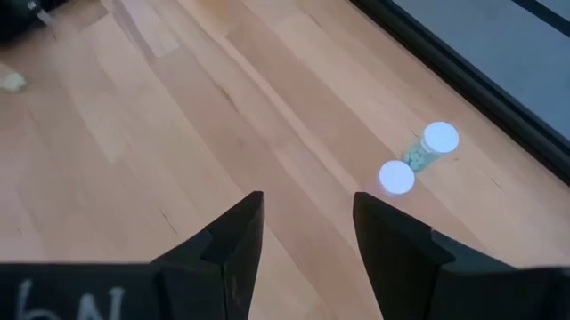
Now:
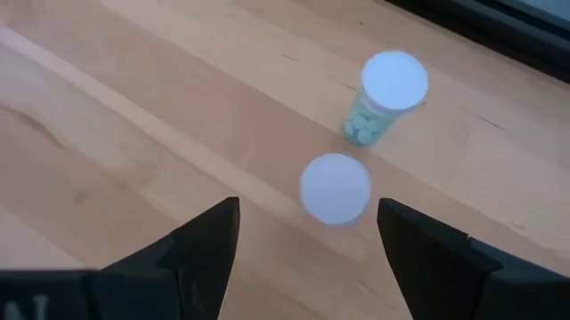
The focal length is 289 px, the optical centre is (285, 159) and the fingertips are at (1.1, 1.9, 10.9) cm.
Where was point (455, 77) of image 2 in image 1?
[483, 150]
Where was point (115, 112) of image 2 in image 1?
[272, 103]
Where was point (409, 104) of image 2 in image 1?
[445, 150]
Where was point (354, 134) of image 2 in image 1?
[408, 162]
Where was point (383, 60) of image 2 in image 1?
[439, 126]
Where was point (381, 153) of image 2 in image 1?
[421, 178]
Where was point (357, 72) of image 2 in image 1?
[422, 127]
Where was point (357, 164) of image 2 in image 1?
[412, 173]
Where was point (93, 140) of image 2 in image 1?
[256, 115]
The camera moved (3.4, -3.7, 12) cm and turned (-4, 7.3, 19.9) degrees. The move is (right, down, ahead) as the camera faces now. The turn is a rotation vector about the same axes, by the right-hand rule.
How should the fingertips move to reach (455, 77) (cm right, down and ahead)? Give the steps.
Match in image 1: (483, 150)
Lens distortion: small
With the camera's turn undone = (483, 150) rotated by (4, -7.3, -19.9) degrees = (419, 75)
Disparity in x = 419 - 455 = -36 px
Pixels from centre = 419 - 285 = 134 px
Depth = (focal length * move right - pixels from centre * move ahead) / disparity = (289 * 3.4 - 134 * 12) / (-36) = (982.6 - 1608) / (-36) = -625.4 / (-36) = 17.4 cm
Right of the camera: about 10.4 cm
Down from the camera: about -5.0 cm
Offset = (right, down, depth) - fingertips = (10.4, -5.0, 17.4) - (1.1, 1.9, 10.9) = (9.3, -6.9, 6.5) cm
Between the fingers? no
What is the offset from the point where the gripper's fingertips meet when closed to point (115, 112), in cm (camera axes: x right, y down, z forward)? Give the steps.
Match in image 1: (272, 103)
Lens distortion: small
With the camera's turn undone = (272, 103) rotated by (4, -7.3, -19.9) degrees = (212, 95)
Disparity in x = 212 - 115 = 97 px
Pixels from centre = 212 - 285 = -73 px
Depth = (focal length * move right - pixels from centre * move ahead) / disparity = (289 * 3.4 - (-73) * 12) / 97 = (982.6 - (-876)) / 97 = 1858.6 / 97 = 19.2 cm
Right of the camera = (x - centre x) * depth / focal length = (115 - 285) * 19.2 / 289 = -11.3 cm
Down from the camera = (y - centre y) * depth / focal length = (112 - 159) * 19.2 / 289 = -3.1 cm
Offset = (right, down, depth) - fingertips = (-11.3, -3.1, 19.2) - (1.1, 1.9, 10.9) = (-12.4, -5.0, 8.3) cm
Between the fingers? no
